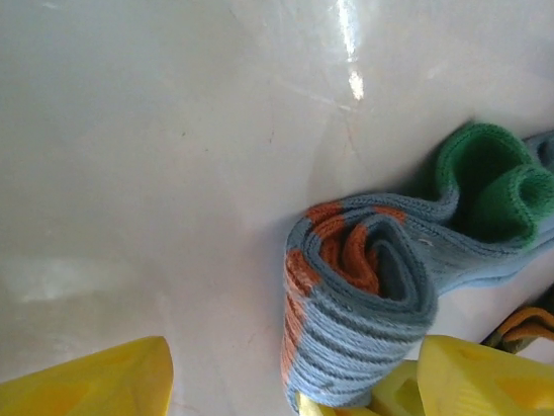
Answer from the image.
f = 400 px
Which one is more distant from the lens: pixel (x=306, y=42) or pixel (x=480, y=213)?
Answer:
Pixel (x=480, y=213)
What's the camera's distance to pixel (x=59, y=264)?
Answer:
79 millimetres
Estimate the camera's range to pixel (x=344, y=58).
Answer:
79 millimetres
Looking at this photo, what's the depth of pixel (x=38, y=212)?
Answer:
70 millimetres
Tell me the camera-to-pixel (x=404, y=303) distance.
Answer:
94 millimetres
